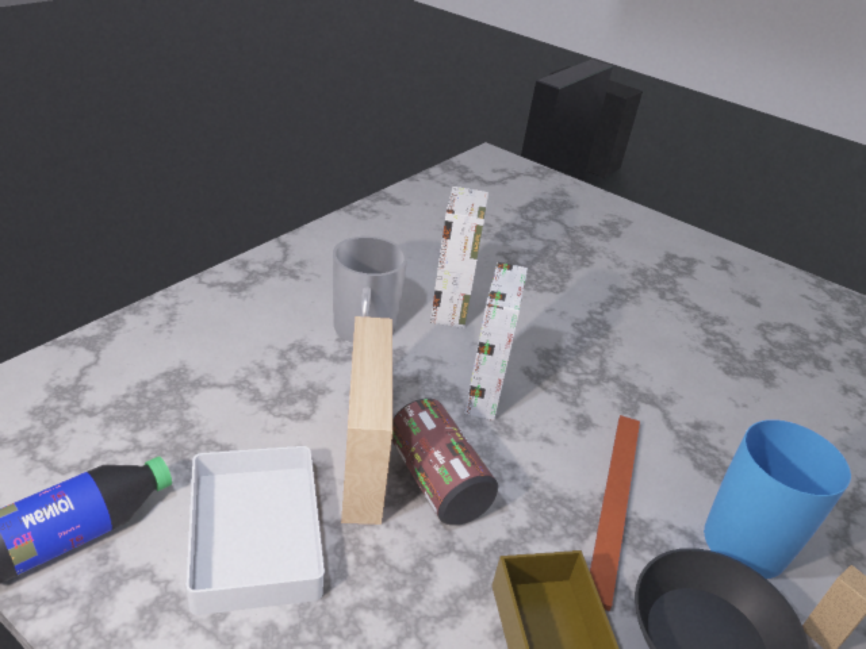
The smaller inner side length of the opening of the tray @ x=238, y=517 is 108mm.
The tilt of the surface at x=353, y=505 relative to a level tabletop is 90 degrees.
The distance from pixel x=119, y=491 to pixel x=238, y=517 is 111mm.
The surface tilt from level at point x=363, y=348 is 0 degrees.
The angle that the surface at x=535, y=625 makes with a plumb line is 90 degrees.
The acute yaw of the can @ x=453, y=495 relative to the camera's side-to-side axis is 63 degrees.
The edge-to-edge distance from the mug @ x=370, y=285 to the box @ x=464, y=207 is 43mm.
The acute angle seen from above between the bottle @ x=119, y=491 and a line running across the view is 41 degrees.
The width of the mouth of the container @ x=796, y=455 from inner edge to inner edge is 92mm.
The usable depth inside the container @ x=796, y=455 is 124mm.
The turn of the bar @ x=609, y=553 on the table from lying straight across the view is 72 degrees.
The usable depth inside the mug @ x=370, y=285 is 106mm.
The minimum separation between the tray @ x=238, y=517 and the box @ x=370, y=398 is 24mm.
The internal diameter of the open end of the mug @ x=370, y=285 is 83mm.
